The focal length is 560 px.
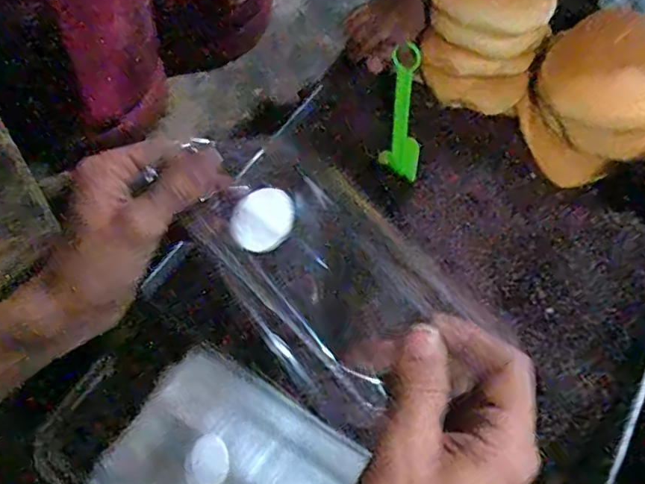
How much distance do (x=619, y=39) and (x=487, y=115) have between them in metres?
0.145

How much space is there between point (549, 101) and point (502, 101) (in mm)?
48

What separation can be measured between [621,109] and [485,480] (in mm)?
521

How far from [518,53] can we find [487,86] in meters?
0.046

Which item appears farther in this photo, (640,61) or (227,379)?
(640,61)

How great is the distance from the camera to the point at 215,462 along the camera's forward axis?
459mm

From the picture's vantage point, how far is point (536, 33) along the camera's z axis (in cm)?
64.9

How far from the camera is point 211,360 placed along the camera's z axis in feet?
1.668

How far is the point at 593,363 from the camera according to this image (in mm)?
581

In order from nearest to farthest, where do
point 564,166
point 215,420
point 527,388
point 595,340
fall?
1. point 527,388
2. point 215,420
3. point 595,340
4. point 564,166

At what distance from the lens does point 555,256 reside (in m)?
0.638

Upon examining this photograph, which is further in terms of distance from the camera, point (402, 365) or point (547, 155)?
point (547, 155)

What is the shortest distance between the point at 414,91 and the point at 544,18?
0.512ft

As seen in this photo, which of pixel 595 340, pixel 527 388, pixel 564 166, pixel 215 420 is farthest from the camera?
pixel 564 166

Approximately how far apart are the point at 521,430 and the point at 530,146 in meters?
0.489

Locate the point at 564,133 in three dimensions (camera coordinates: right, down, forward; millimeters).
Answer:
(267, -121, 656)

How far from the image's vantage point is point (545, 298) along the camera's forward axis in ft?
2.018

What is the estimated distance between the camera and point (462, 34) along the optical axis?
64.8 cm

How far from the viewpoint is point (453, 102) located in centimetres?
67.1

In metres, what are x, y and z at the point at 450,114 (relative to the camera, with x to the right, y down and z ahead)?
(0.148, -0.149, 0.674)

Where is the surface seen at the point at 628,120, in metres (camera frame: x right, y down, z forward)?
(0.321, -0.129, 0.629)

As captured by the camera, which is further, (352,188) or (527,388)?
(352,188)

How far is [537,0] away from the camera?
646 mm
